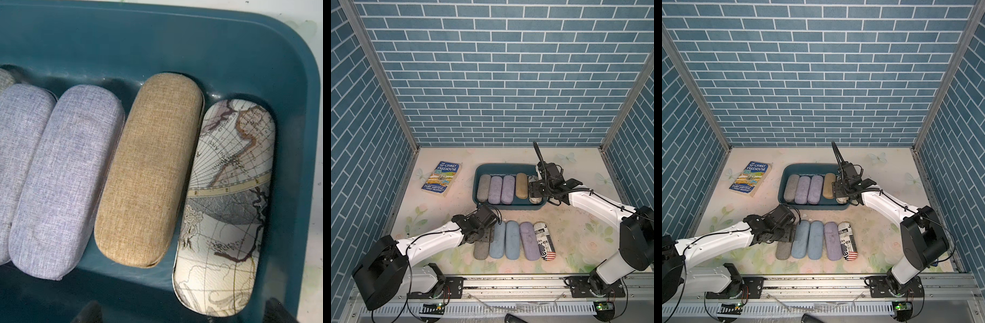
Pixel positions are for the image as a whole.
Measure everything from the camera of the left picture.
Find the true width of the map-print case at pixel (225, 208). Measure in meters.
0.061
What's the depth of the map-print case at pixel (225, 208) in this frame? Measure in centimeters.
17.1
